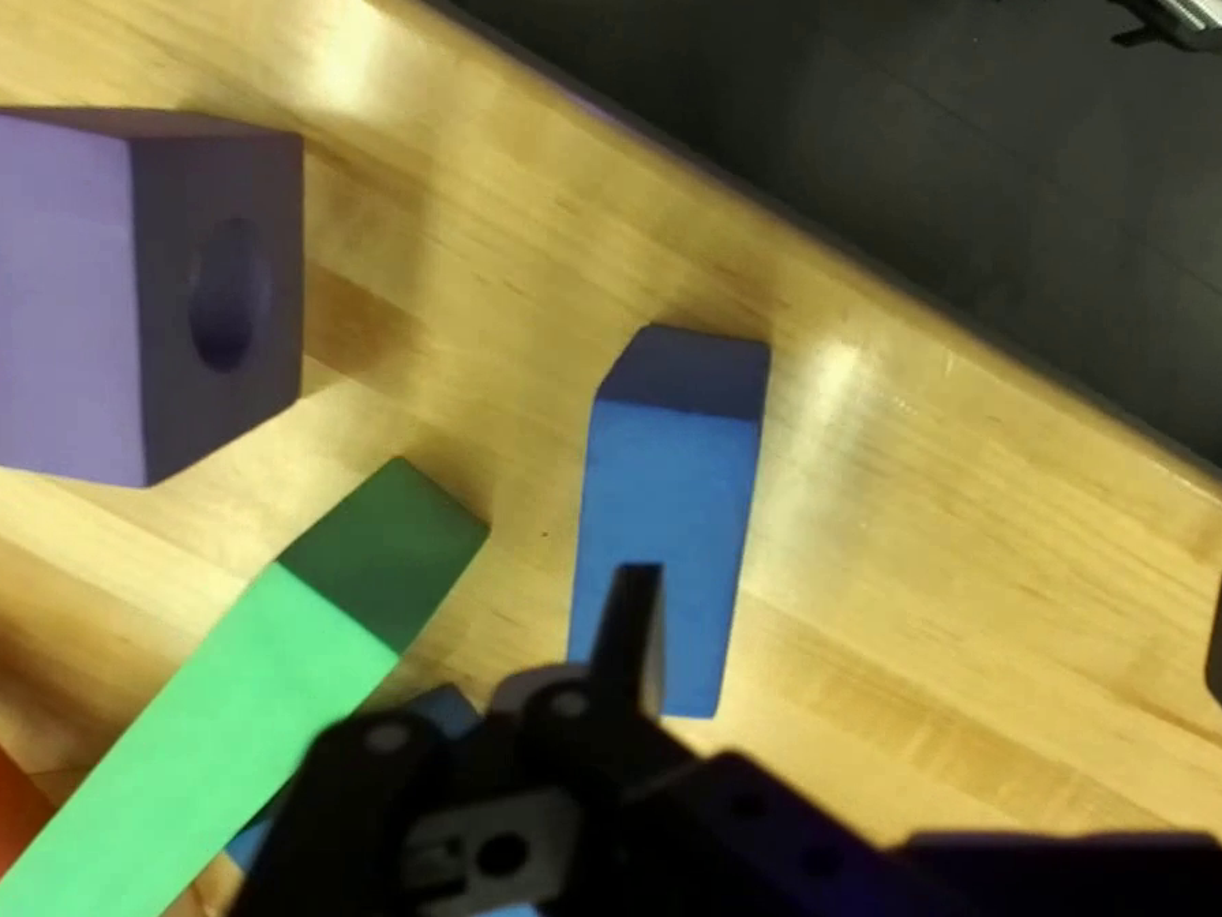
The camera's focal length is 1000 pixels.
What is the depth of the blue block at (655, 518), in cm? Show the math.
Real span ≈ 3.6 cm
Endpoints: (581, 507), (745, 532)
Apparent span = √((745 - 581)² + (532 - 507)²) = 166 px
Depth = focal length · real span / apparent span = 1000 · 3.6 / 166 = 21.7 cm
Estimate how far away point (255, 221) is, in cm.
24.7
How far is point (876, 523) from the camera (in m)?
0.30
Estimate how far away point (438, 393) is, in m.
0.29
